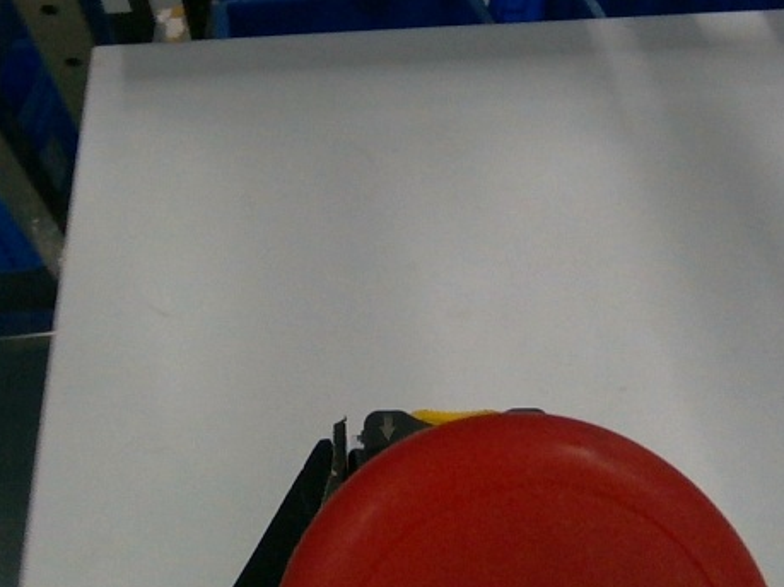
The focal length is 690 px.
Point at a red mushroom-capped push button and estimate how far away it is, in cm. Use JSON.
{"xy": [530, 563], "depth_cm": 6.0}
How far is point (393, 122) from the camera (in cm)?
40.6
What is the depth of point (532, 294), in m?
0.348
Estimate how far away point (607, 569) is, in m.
0.060
